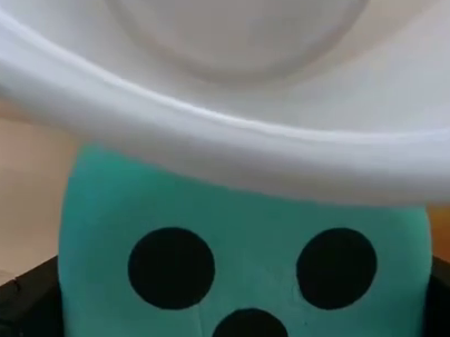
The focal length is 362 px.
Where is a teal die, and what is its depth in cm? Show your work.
Position in the image: (245, 287)
Edge pixels: (58, 264), (431, 264)
Apparent size = 431 − 58 = 373 px
Physical size ≈ 7.1 cm
Depth = focal length × physical size ÷ apparent size = 362 × 7.1 ÷ 373 = 6.9 cm
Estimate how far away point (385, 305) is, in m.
0.070
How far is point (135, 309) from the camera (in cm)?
6.7
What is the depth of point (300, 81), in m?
0.136
